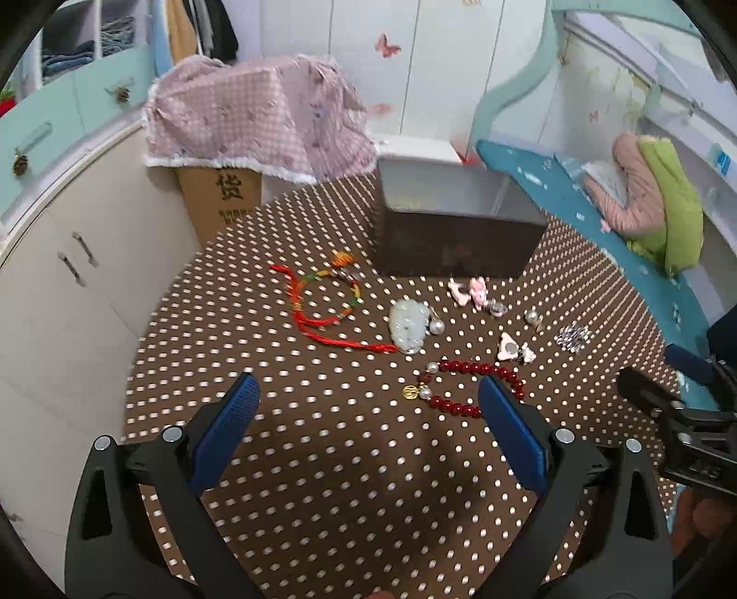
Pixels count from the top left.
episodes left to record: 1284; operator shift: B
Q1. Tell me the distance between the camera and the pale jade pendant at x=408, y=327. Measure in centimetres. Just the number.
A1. 20.0

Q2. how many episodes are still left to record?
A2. 1284 episodes

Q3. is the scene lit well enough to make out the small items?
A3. Yes, the light is bright and fairly even, so the small items show up clearly.

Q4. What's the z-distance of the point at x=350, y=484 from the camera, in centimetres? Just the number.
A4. 13.7

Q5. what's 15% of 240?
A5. 36

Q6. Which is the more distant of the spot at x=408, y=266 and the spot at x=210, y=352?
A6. spot at x=408, y=266

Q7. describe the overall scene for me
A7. A brown surface with white polka dots holds small jewelry, including red beads, a braided red cord and a pale carved pendant, plus a dark open box at the back. Around it are white and teal cabinets, a cardboard box under a pink checked cloth, and a teal padded area with pillows. Black gripper jaws with blue pads come in from the bottom, and another gripper shows at the right.

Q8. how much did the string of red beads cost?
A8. Can't tell the price from a photo.

